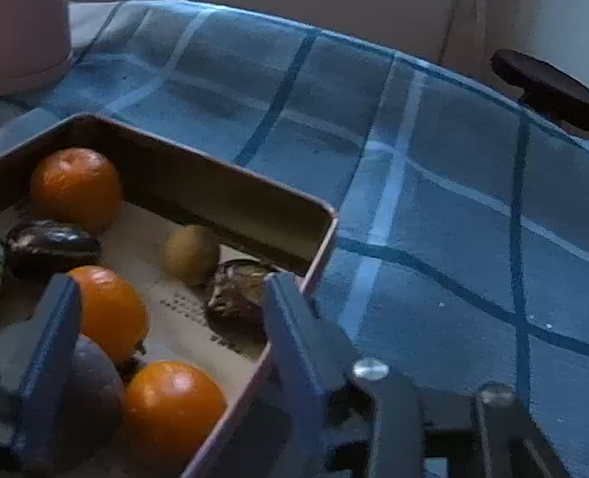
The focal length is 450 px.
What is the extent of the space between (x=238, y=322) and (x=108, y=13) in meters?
0.378

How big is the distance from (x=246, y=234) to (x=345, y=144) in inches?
5.47

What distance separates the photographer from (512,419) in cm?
7.4

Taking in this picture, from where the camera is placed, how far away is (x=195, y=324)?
18.8 cm

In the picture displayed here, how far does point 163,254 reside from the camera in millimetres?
212

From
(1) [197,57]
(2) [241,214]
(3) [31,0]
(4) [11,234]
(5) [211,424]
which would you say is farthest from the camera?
(1) [197,57]

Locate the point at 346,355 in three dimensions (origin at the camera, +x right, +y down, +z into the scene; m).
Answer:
(0.011, 0.024, 0.090)

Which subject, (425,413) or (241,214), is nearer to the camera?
(425,413)

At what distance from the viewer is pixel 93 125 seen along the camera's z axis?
214 mm

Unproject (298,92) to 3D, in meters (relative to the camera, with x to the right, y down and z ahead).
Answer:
(0.006, -0.115, 0.348)

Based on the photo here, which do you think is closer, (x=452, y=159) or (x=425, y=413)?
(x=425, y=413)

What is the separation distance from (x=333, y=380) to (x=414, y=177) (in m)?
0.253

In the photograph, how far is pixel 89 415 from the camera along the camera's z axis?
11.1 centimetres

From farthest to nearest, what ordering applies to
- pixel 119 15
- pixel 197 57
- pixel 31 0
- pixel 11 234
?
pixel 119 15 > pixel 197 57 > pixel 31 0 > pixel 11 234

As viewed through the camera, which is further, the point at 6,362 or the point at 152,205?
the point at 152,205

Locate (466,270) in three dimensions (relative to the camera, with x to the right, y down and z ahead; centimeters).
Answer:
(10.6, 2.1, 26.0)

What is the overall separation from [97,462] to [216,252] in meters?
0.108

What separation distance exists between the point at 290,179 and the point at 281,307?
196 mm

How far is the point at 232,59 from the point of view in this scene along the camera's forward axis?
358 millimetres

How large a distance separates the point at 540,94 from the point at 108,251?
2039 mm

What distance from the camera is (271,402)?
17.1 cm

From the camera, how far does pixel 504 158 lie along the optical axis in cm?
33.7

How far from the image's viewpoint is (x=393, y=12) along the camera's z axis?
178.4cm
